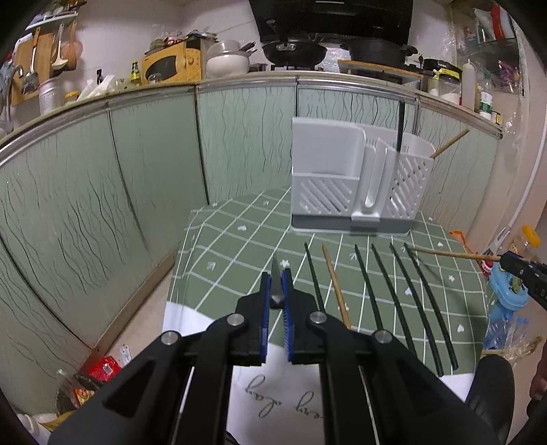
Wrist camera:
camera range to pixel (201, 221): 38.9 centimetres
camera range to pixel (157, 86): 55.1 centimetres
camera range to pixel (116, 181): 52.0 centimetres
